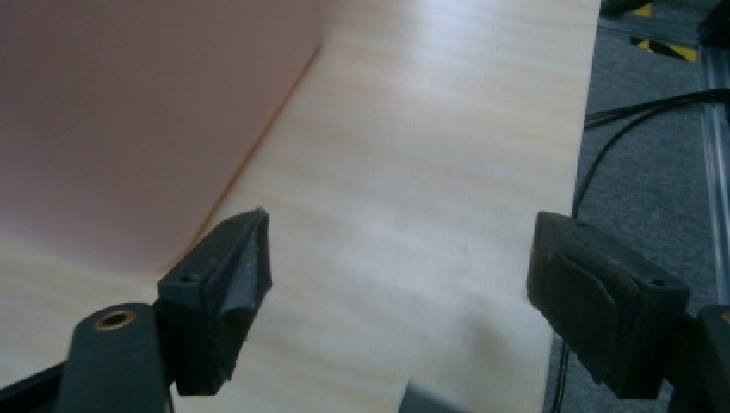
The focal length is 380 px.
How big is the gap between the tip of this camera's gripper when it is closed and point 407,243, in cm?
2.2

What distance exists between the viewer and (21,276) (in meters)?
0.132

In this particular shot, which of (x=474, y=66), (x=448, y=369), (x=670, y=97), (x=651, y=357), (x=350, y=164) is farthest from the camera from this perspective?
(x=670, y=97)

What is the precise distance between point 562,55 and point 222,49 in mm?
148

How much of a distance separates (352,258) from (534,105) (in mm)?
102

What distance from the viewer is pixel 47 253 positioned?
0.446ft

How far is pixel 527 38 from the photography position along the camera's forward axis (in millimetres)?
178

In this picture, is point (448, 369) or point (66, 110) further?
point (448, 369)

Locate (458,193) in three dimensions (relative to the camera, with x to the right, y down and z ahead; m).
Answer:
(0.035, -0.005, 0.140)

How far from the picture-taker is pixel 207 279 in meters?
0.064

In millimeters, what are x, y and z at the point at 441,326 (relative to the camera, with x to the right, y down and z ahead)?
(25, 38, 119)

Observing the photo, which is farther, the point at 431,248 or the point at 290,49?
the point at 290,49

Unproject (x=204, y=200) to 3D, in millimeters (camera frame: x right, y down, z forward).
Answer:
(-57, -2, 132)

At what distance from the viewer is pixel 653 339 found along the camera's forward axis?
64 millimetres

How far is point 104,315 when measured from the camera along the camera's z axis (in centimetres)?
6.1

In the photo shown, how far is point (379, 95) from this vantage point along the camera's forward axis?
0.164m

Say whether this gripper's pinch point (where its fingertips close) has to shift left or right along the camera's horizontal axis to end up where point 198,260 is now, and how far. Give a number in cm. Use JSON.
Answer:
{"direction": "left", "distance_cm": 4.0}

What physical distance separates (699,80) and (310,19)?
1.203m

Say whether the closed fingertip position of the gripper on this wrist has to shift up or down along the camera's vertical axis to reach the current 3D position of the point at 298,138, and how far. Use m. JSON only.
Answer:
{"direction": "up", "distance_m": 0.034}

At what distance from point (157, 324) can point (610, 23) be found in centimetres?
134.1

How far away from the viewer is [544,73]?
16.7cm

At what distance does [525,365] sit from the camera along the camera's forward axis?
112 mm

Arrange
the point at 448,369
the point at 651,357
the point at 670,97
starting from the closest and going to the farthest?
1. the point at 651,357
2. the point at 448,369
3. the point at 670,97

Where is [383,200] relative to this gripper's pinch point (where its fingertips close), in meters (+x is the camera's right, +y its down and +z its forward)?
(-0.002, -0.009, 0.028)

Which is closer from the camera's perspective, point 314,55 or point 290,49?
point 290,49

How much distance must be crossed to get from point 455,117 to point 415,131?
0.72 inches

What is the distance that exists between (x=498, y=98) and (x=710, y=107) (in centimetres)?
110.1
